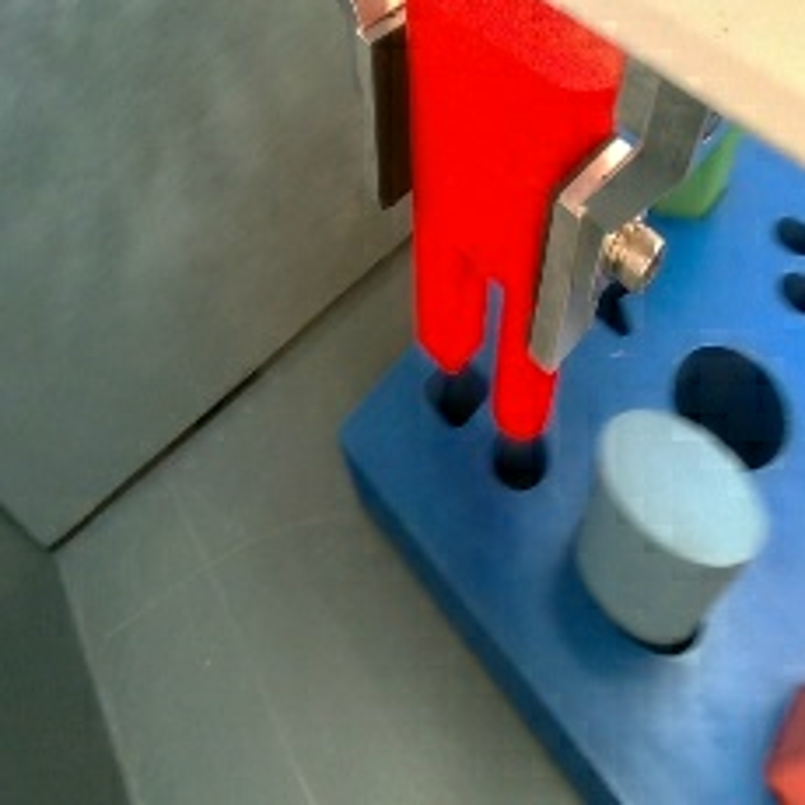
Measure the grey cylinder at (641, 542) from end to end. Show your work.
Actual size ≈ 5.6 cm
Edges: (597, 599), (720, 442)
Apparent size = √((720 - 597)² + (599 - 442)²) = 199 px
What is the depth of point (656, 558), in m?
0.14
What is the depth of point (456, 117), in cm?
12.7
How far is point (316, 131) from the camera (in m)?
0.30
